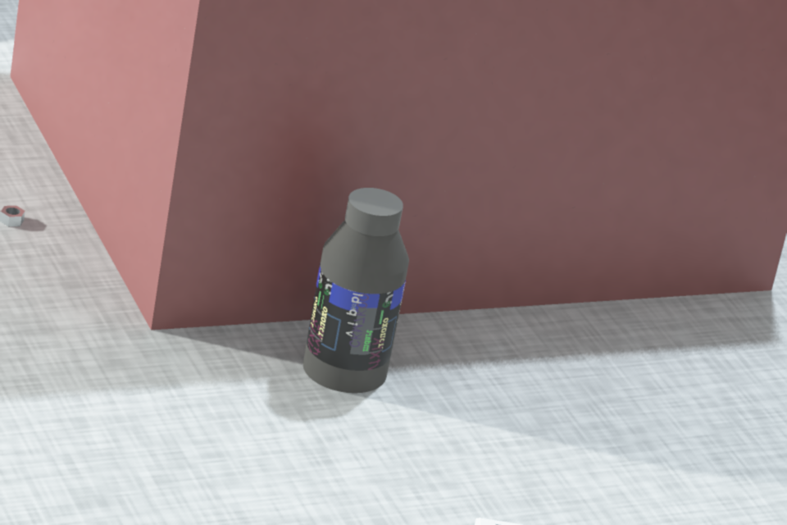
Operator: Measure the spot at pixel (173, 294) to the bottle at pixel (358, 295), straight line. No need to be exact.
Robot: 0.1 m.
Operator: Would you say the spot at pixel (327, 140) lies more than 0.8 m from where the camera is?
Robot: Yes.
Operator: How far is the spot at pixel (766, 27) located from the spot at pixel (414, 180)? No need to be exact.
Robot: 0.2 m.
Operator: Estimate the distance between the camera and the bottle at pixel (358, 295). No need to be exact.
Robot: 1.7 m.
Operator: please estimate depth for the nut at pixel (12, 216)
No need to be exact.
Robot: 1.8 m.
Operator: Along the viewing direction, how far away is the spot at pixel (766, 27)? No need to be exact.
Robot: 1.8 m.
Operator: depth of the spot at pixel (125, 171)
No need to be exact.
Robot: 1.8 m.
